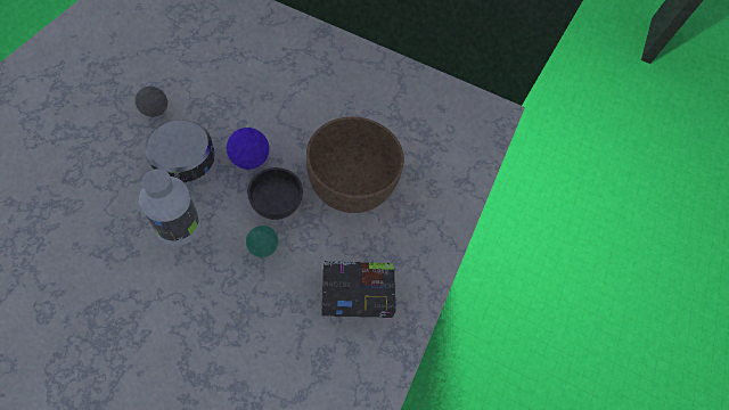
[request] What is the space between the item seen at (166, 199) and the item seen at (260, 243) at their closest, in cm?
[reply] 6.5
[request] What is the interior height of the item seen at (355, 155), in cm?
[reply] 5.0
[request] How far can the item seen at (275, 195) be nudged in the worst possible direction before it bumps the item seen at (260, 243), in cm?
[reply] 1.8
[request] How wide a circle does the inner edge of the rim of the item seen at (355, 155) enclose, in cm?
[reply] 12.2
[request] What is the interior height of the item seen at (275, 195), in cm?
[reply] 1.6
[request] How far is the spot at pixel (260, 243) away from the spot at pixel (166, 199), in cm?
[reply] 11.7
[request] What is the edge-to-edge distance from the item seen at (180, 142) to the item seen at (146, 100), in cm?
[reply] 3.1
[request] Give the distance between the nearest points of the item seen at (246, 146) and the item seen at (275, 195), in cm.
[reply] 0.9
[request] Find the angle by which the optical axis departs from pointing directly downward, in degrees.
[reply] 30
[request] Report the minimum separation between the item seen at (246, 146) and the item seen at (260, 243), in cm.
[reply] 8.8
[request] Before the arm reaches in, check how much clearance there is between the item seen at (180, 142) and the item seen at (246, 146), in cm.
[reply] 1.9
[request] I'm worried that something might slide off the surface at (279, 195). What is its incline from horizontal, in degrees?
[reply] 0
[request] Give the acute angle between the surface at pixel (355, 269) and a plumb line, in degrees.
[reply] 90
